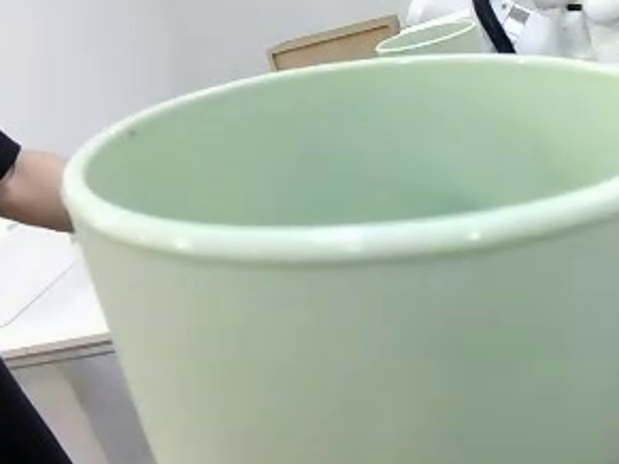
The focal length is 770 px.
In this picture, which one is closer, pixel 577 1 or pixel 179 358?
pixel 179 358

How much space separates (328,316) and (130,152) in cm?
5.2

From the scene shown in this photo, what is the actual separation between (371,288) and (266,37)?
3.607 meters

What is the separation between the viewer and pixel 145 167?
0.362 ft

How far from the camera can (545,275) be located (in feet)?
0.216

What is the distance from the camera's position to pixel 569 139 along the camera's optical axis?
0.379ft

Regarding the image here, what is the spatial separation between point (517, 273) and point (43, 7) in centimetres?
254.9

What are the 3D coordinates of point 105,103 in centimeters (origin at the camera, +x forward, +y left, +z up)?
(261.9, 72.2, 44.9)

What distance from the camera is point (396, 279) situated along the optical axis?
0.065 meters

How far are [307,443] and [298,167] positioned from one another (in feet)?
0.207

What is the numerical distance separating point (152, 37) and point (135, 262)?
3267mm

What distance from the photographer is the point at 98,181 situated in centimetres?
9.7

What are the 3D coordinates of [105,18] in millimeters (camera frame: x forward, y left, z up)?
(2760, 778, 799)

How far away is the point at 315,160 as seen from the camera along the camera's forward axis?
0.130 meters

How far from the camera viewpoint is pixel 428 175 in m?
0.131

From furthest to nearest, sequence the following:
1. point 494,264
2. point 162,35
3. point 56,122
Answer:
point 162,35
point 56,122
point 494,264

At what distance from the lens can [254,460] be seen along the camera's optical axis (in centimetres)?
7.9

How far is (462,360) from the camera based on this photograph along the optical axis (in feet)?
0.225

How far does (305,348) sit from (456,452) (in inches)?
0.77

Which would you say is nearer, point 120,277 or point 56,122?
point 120,277

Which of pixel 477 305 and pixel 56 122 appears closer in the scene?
pixel 477 305

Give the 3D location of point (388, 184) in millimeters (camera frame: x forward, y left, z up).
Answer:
(132, -14, 8)

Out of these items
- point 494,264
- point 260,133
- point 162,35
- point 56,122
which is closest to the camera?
point 494,264
